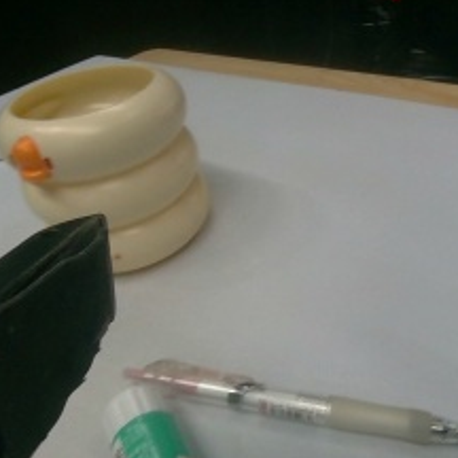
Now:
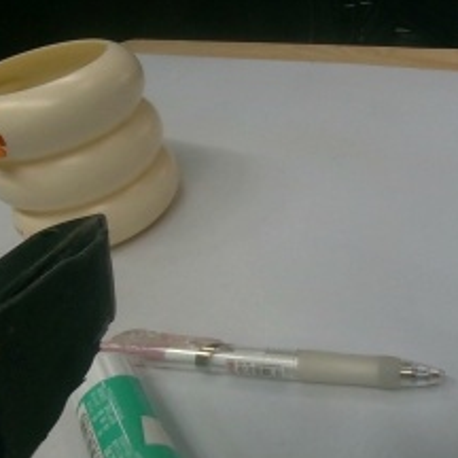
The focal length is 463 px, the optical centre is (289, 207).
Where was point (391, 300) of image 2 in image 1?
[420, 349]
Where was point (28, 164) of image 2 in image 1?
[70, 186]
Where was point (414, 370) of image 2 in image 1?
[445, 426]
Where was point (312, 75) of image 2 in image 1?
[340, 104]
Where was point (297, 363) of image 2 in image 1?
[330, 410]
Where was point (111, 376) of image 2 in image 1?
[146, 411]
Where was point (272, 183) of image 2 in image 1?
[300, 215]
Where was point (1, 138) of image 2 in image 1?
[48, 162]
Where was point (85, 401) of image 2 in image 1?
[121, 436]
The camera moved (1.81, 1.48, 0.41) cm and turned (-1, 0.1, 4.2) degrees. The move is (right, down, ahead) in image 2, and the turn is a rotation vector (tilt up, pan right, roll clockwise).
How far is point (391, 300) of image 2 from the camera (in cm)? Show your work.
In image 1: (420, 349)
Lens distortion: small
Without the rotation = (420, 349) rotated by (1, -0.1, -4.2) degrees = (428, 330)
Disparity in x = 428 - 391 = 37 px
Pixels from centre = 428 - 289 = 139 px
Depth = (focal length × move right - pixels from centre × move ahead) / disparity = (463 × 1.81 - 139 × 0.41) / 37 = (838.03 - 56.99) / 37 = 781.04 / 37 = 21.1 cm
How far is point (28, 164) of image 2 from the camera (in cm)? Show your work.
In image 1: (70, 186)
Lens distortion: small
Without the rotation = (70, 186) rotated by (1, -0.1, -4.2) degrees = (68, 194)
Disparity in x = 68 - 28 = 40 px
Pixels from centre = 68 - 289 = -221 px
Depth = (focal length × move right - pixels from centre × move ahead) / disparity = (463 × 1.81 - (-221) × 0.41) / 40 = (838.03 - (-90.61)) / 40 = 928.64 / 40 = 23.2 cm
